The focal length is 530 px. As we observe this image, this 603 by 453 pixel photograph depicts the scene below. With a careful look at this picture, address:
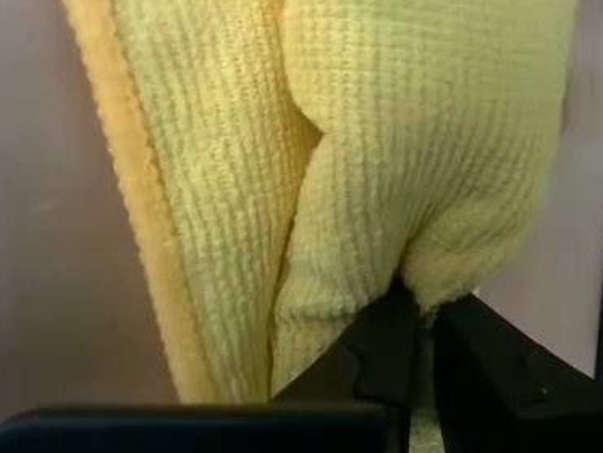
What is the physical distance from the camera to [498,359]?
2.64 inches

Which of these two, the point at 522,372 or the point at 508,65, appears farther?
the point at 508,65

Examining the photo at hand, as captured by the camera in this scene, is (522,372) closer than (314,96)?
Yes

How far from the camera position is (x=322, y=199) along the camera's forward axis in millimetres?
87

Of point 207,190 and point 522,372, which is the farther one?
point 207,190

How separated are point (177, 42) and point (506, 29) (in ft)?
0.176

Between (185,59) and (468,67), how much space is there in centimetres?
4.5

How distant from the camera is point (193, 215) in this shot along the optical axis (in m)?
0.087

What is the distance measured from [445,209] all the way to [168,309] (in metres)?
0.050

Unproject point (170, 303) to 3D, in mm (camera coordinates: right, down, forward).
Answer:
(-21, 12, 90)

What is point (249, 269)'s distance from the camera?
0.091 m

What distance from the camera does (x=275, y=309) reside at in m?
0.096

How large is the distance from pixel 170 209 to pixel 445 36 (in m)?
0.052

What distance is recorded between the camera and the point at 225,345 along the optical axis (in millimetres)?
93

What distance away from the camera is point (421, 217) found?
90mm

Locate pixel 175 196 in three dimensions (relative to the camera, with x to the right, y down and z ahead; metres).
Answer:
(-0.019, -0.005, 0.087)

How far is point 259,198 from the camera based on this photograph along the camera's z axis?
9.0 centimetres

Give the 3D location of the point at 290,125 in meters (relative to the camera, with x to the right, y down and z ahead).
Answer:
(-0.002, -0.017, 0.091)

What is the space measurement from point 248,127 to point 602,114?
0.418 feet

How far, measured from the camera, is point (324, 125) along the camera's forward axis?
0.084 meters

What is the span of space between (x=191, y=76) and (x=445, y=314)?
0.182 feet
